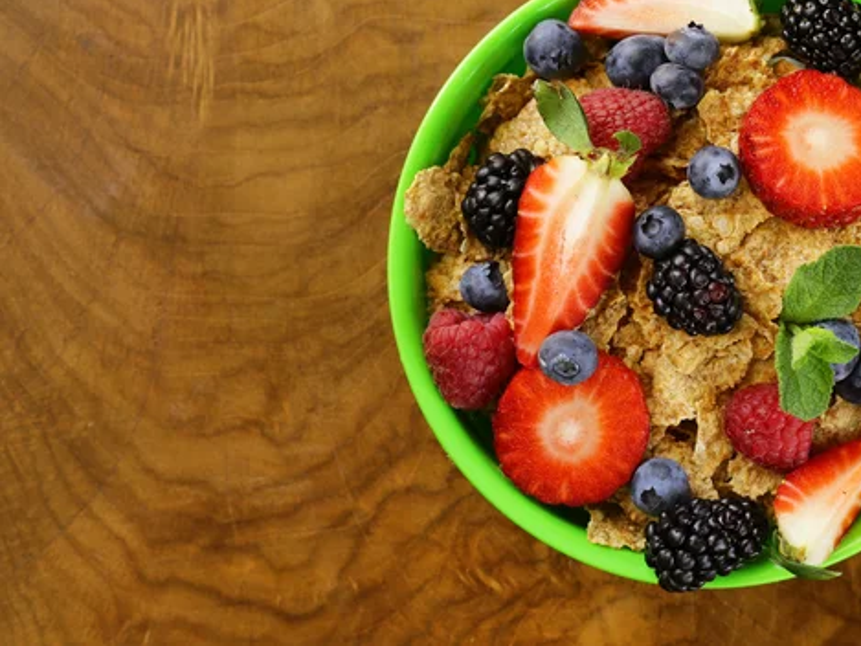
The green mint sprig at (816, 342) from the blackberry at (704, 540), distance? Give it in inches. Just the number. 2.1
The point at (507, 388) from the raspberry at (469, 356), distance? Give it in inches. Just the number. 0.5
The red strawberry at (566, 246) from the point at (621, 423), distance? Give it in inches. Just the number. 1.8
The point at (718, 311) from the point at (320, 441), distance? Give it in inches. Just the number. 6.1
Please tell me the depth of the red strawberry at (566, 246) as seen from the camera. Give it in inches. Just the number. 17.4
